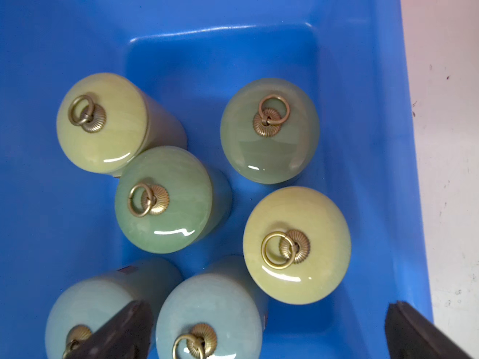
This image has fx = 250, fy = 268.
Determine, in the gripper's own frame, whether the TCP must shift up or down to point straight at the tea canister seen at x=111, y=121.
Up.

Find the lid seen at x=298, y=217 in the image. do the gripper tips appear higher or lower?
Lower.

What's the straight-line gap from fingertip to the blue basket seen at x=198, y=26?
31.8 cm.

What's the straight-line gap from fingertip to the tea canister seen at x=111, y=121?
19.4 cm.

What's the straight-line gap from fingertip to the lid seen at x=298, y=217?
8.8 cm.

